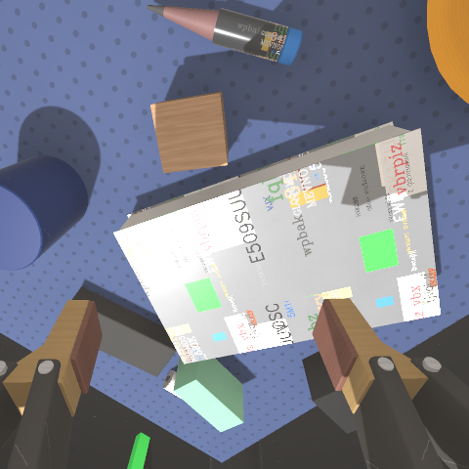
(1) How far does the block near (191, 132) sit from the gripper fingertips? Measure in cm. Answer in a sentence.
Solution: The block near (191, 132) sits 10.2 cm from the gripper's fingertips.
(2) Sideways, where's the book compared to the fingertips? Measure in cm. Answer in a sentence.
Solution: The left/right gap between the gripper fingers and the book measures 5.9 cm to the right.
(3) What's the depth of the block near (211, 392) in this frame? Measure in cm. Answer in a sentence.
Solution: Along the camera's viewing axis, the block near (211, 392) is 26.6 cm out.
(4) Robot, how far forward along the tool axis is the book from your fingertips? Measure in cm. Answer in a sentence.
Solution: Only counting the approach direction, the book is forward of the fingertip plane by 7.3 cm.
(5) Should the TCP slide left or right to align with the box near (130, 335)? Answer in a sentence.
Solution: With the gripper as reference, the box near (130, 335) sits to the left.
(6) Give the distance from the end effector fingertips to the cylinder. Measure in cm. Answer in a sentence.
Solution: From the end effector fingertips to the cylinder it is 12.6 cm.
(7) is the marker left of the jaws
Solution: no
